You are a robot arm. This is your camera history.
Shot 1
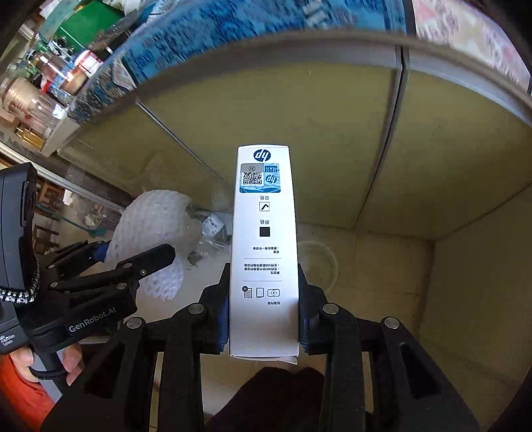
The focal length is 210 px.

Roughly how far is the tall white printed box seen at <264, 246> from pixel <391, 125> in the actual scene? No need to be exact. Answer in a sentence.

The estimated distance from pixel <391, 125> to the tall white printed box seen at <264, 246> is 19 cm.

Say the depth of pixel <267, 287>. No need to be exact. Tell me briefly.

Pixel <267, 287> has a depth from the camera of 9 cm.

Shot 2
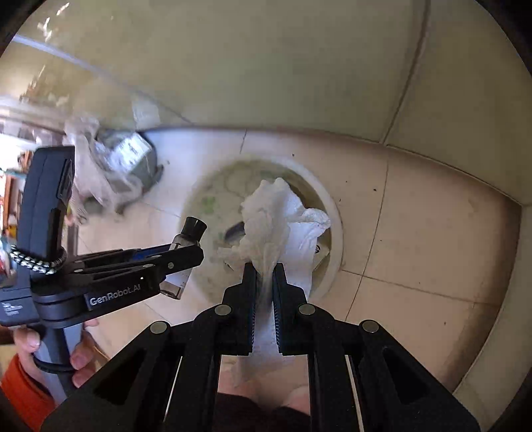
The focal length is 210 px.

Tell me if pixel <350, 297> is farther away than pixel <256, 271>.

yes

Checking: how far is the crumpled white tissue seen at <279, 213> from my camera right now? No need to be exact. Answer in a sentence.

The distance between the camera and the crumpled white tissue seen at <279, 213> comes out to 12 cm.

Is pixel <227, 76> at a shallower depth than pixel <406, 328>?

yes

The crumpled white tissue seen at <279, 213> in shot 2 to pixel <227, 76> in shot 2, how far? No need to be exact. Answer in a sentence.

The Euclidean distance from the crumpled white tissue seen at <279, 213> in shot 2 to pixel <227, 76> in shot 2 measures 13 cm.

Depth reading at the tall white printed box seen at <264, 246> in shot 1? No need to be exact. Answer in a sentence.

In camera coordinates, the tall white printed box seen at <264, 246> in shot 1 has a depth of 10 cm.

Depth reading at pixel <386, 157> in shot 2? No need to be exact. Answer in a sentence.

Pixel <386, 157> in shot 2 lies at roughly 23 cm from the camera.

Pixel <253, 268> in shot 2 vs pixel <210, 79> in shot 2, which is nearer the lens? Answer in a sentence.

Of pixel <253, 268> in shot 2 and pixel <210, 79> in shot 2, the camera is closer to pixel <253, 268> in shot 2.

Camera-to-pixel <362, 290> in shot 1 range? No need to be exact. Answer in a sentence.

As far as I can tell, pixel <362, 290> in shot 1 is 60 cm from the camera.

